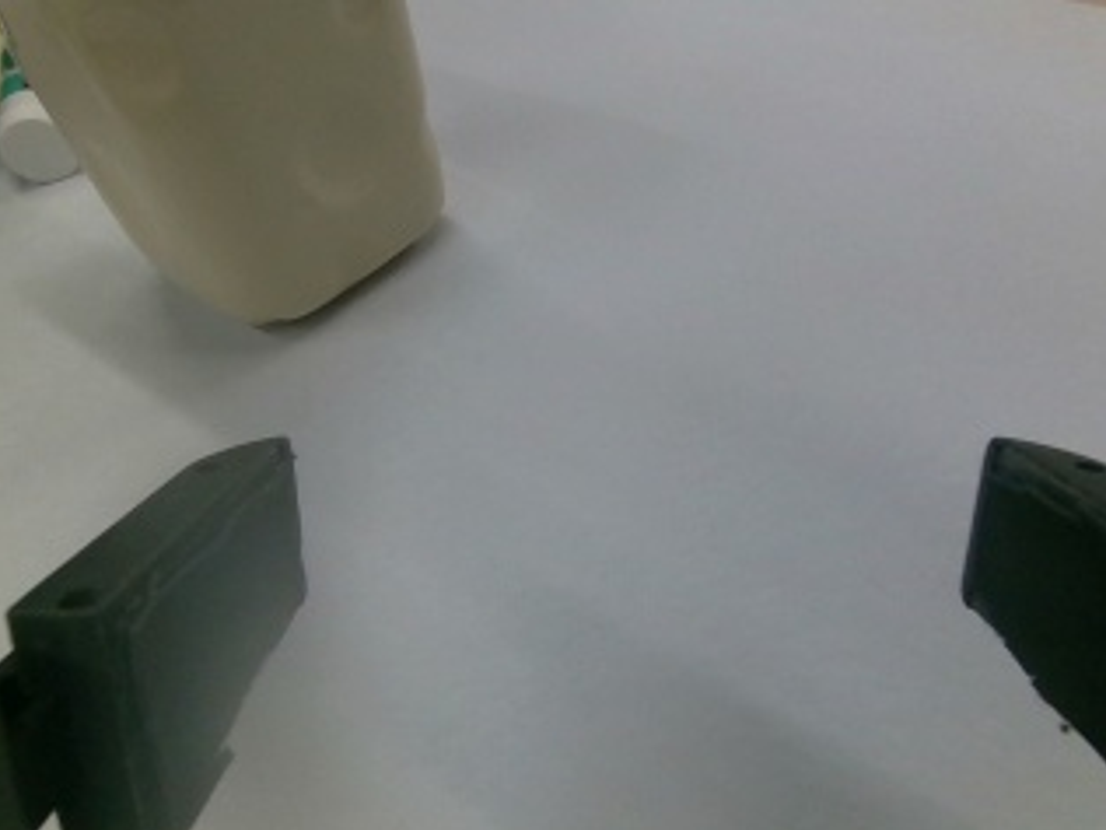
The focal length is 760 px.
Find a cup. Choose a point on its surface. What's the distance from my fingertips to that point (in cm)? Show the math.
Where the fingertips would meet: pixel (622, 463), depth ≈ 11.2 cm
Cup: pixel (243, 145), depth ≈ 17.6 cm
Ahead = object depth - fingertip depth = 17.6 - 11.2 = 6.4 cm
Right of the fingertips ≈ -8.3 cm
Down from the fingertips ≈ -7.0 cm
Distance = √(ahead² + right² + down²) = √(6.4² + (-8.3)² + (-7.0)²) = 12.6 cm
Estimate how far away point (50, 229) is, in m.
0.269
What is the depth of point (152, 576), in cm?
6.6
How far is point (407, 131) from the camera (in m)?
0.210
